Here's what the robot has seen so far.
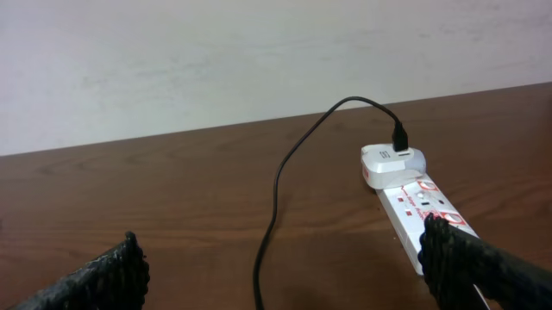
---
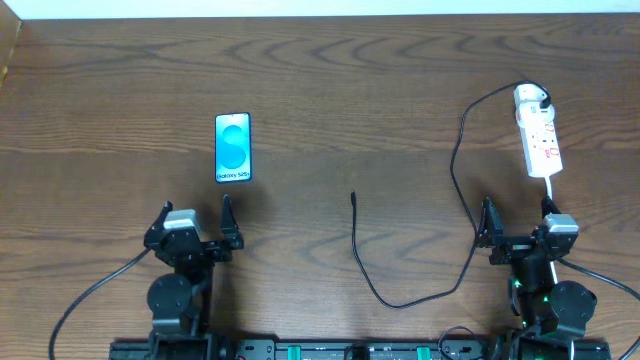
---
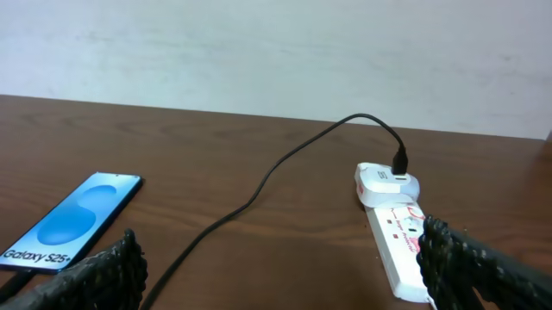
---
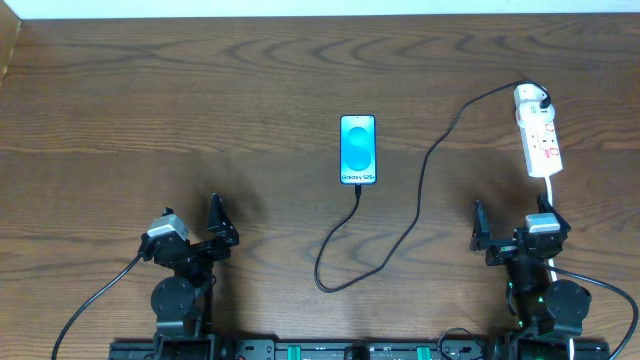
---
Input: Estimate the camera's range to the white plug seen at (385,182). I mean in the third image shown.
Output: The white plug seen at (385,182) sits 33.0 centimeters from the camera.
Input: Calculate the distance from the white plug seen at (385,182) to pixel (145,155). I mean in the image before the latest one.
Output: In the real scene, the white plug seen at (385,182) and pixel (145,155) are separated by 37.1 centimeters, point to point.
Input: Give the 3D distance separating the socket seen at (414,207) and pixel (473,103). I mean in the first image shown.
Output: The straight-line distance between the socket seen at (414,207) and pixel (473,103) is 37.7 centimeters.
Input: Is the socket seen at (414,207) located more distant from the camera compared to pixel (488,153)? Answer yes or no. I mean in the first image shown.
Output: No
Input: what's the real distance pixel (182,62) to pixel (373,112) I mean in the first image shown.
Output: The Euclidean distance from pixel (182,62) to pixel (373,112) measures 40.6 centimeters.
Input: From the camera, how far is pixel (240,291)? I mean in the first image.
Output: Seen from the camera, pixel (240,291) lies at a depth of 27.6 centimeters.
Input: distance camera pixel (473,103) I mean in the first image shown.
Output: The image puts pixel (473,103) at a depth of 54.4 centimeters.
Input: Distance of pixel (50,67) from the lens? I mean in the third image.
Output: The distance from the camera to pixel (50,67) is 61.4 centimeters.
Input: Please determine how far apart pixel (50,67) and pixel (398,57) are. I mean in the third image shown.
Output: The distance from pixel (50,67) to pixel (398,57) is 74.2 centimeters.
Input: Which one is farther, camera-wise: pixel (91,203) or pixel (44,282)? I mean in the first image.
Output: Measured from the camera, the farther of pixel (91,203) and pixel (44,282) is pixel (91,203).
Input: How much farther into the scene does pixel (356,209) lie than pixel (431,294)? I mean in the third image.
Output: The difference in camera distance, pixel (356,209) minus pixel (431,294), is 29.2 centimeters.
